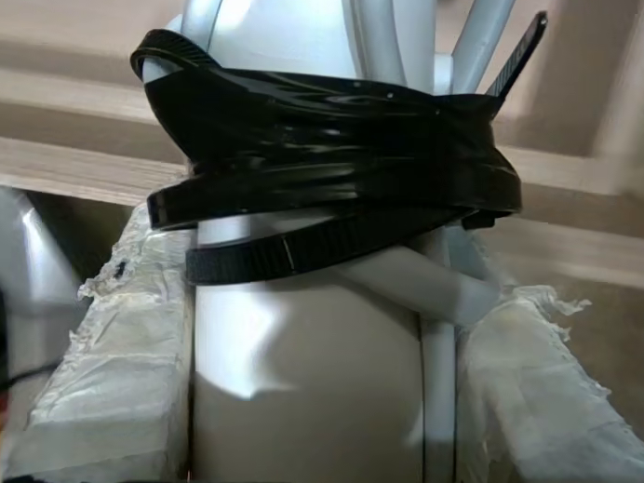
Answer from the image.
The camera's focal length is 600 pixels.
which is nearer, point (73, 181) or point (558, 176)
Point (73, 181).
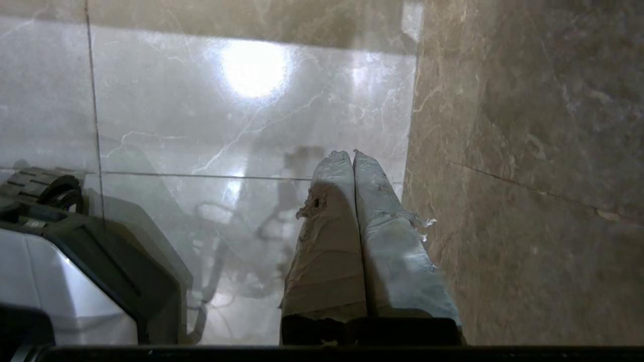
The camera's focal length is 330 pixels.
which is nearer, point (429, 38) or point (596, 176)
Point (596, 176).
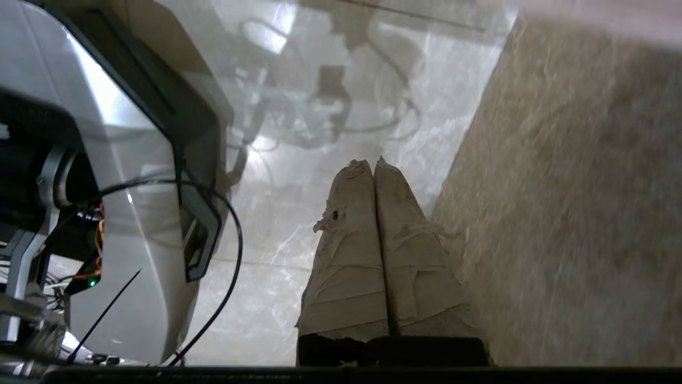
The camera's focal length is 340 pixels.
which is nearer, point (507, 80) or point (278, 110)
Point (507, 80).
